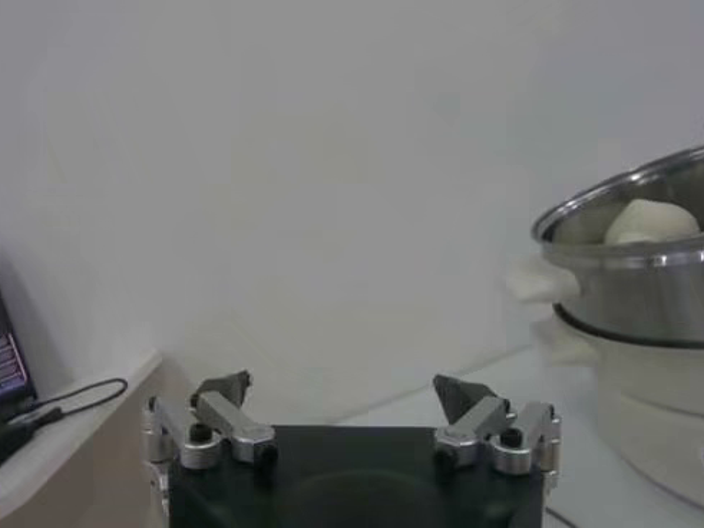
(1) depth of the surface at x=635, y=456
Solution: 15.9in
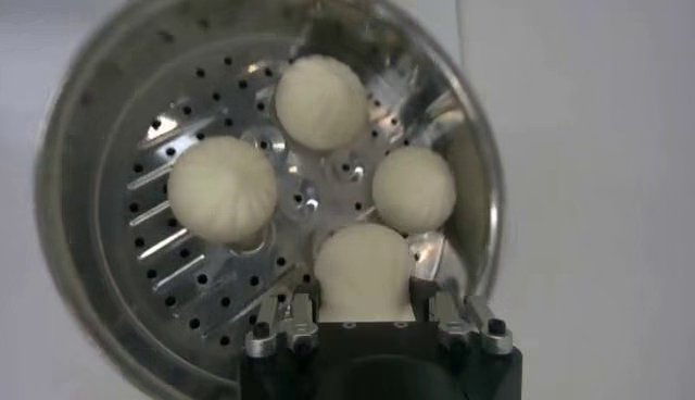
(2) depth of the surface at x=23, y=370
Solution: 11.4in
